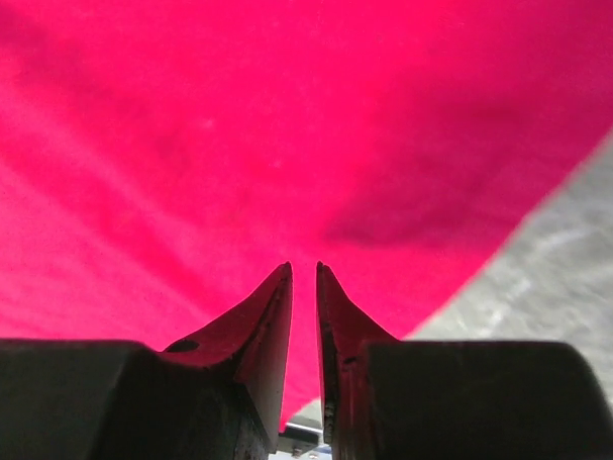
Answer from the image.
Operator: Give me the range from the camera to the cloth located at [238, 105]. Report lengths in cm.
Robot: 12.5cm
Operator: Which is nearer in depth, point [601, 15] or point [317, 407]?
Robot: point [601, 15]
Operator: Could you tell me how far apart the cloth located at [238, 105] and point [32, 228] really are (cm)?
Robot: 13.4cm
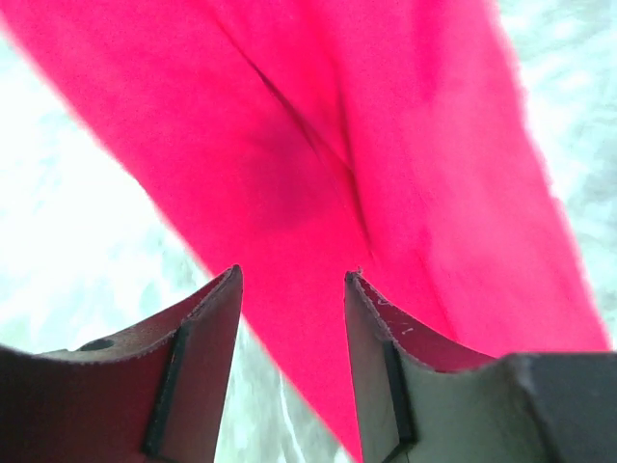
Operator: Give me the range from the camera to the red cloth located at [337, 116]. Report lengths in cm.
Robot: 20.8cm
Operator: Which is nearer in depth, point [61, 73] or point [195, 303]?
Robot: point [195, 303]
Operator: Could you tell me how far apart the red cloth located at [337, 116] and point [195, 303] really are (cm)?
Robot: 14.2cm
